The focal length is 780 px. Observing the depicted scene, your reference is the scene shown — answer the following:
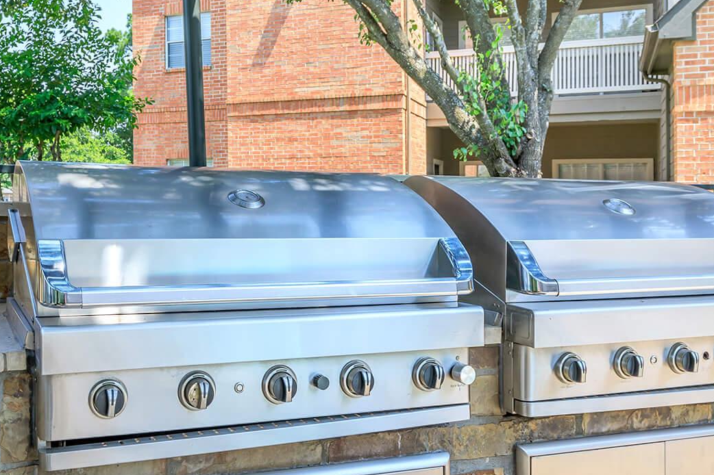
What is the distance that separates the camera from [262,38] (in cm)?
1142

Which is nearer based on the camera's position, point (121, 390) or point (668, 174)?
point (121, 390)

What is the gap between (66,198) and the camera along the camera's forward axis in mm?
1962

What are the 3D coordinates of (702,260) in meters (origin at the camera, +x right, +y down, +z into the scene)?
(1.09, 0.07, 2.79)

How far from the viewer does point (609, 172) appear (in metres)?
13.3

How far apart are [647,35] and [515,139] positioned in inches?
214

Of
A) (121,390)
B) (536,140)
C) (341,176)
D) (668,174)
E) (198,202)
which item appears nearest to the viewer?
(121,390)

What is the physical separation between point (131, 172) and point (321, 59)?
9285 mm

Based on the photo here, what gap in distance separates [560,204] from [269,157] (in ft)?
30.1

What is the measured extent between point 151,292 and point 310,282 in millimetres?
449

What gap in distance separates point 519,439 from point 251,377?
96cm

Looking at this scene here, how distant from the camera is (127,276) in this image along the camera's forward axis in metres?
1.86

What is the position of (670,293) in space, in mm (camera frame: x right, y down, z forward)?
(919, 165, 2598)

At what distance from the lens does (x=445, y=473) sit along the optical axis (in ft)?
7.39

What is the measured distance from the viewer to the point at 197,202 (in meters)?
2.15

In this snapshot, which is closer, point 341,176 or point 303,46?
point 341,176

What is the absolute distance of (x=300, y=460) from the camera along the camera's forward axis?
207 cm

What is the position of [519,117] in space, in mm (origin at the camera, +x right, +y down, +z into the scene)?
(1130, -889, 5968)

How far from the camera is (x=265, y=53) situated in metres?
11.4

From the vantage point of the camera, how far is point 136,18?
12.0 meters

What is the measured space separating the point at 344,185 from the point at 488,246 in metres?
0.47

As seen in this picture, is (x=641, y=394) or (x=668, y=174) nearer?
(x=641, y=394)

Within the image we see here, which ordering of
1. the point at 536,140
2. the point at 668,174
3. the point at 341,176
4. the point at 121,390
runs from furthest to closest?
the point at 668,174 > the point at 536,140 > the point at 341,176 > the point at 121,390
